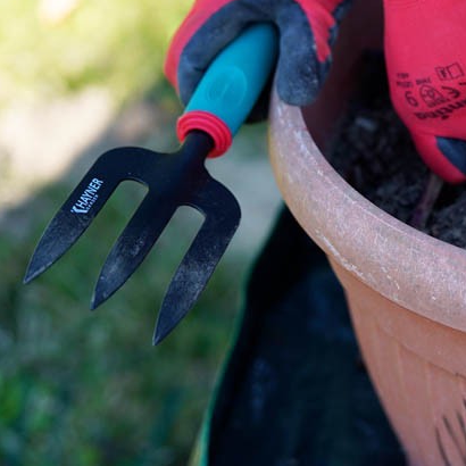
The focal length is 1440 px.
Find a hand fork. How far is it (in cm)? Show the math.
Pixel: (172, 185)
Edge pixels: (92, 308), (274, 28)
Size in pixels = sqrt((274 - 92)^2 + (308 - 28)^2) = 334 px
Physical size: about 18.8 cm
Distance = focal length * physical size / size in pixels = 1440 * 18.8 / 334 = 81.1 cm
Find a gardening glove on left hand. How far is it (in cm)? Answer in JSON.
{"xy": [454, 23], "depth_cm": 84.1}
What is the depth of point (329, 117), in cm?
98.8
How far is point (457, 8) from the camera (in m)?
0.84
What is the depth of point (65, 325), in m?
1.35
